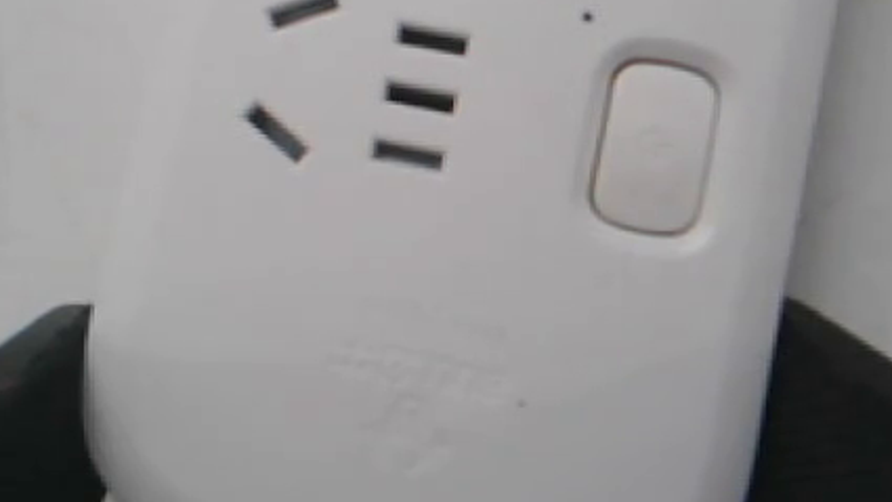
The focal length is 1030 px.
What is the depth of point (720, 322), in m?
0.107
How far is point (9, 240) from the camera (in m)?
0.139
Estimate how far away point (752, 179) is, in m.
0.107
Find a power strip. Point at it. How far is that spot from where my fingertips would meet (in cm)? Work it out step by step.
Where the fingertips would meet: pixel (430, 418), depth ≈ 12.0 cm
Power strip: pixel (441, 316), depth ≈ 10.9 cm
Forward = object depth - fingertip depth = 10.9 - 12.0 = -1.1 cm
Right of the fingertips ≈ 0.1 cm
Down from the fingertips ≈ -1.4 cm
Distance = √(forward² + right² + down²) = √((-1.1)² + 0.1² + (-1.4)²) = 1.8 cm
